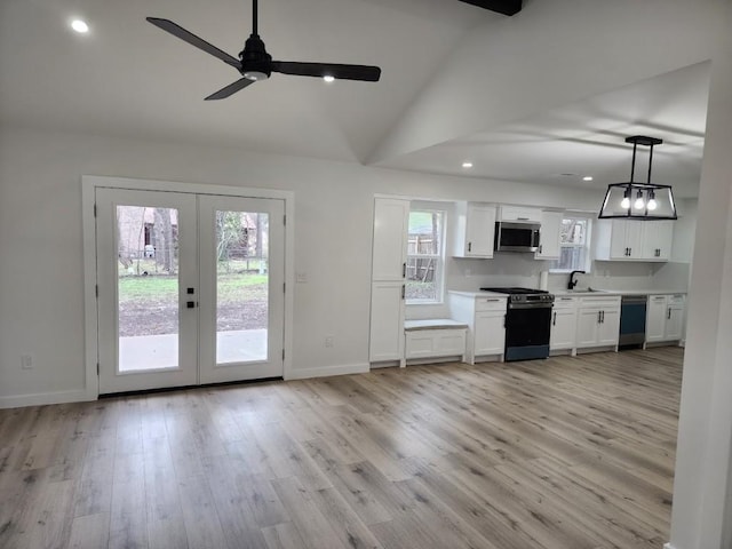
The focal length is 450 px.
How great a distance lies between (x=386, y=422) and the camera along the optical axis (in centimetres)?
398

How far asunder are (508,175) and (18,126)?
5.19m

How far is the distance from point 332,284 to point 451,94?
8.10 ft

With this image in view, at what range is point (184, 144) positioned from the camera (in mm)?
4516

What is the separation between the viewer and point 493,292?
642 cm

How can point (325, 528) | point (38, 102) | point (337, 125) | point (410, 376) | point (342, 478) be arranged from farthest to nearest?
point (410, 376) → point (337, 125) → point (38, 102) → point (342, 478) → point (325, 528)

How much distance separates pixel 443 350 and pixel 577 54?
4045 millimetres

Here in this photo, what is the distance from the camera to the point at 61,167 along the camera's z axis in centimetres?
409

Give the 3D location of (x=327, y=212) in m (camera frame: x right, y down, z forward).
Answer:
(-0.44, -0.71, 5.20)

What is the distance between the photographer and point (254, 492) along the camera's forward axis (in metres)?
2.80

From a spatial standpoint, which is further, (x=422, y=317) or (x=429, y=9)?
(x=422, y=317)

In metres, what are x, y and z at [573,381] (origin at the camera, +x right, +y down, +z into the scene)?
(2.48, 1.28, 5.44)

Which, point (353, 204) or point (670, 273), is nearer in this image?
point (353, 204)

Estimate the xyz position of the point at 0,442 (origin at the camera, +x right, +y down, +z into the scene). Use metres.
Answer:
(-2.73, 1.25, 3.39)

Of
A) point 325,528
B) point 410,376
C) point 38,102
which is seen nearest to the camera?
point 325,528

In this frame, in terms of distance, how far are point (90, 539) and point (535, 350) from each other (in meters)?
5.57

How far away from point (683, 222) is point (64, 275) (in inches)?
355

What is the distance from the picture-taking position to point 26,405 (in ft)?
13.5

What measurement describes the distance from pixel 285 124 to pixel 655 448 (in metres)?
4.27

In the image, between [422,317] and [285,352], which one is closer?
[285,352]

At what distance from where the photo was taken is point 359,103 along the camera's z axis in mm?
4254

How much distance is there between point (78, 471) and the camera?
9.82 feet

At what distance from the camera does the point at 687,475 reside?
2121 mm
